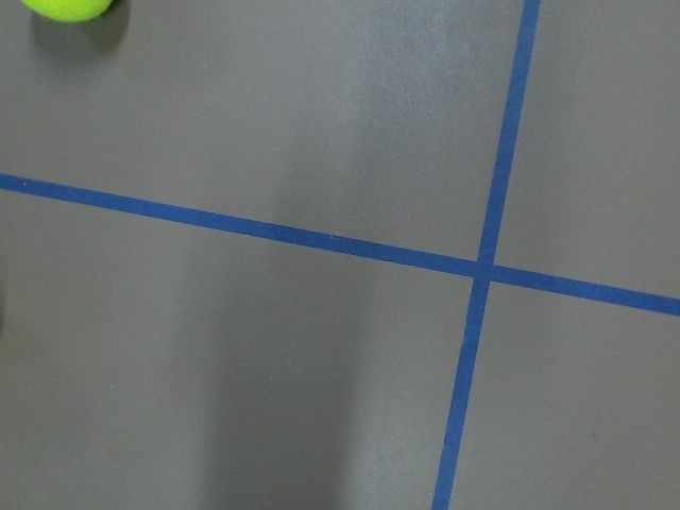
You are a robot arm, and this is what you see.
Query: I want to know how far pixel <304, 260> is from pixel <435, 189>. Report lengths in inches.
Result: 3.7 inches.
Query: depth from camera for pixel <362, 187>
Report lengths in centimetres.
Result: 31.1 centimetres.
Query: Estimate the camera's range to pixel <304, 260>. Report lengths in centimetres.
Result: 31.2 centimetres.
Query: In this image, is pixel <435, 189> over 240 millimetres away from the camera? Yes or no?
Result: Yes.
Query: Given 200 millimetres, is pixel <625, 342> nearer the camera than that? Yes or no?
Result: No.
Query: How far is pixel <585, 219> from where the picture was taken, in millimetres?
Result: 301 millimetres.
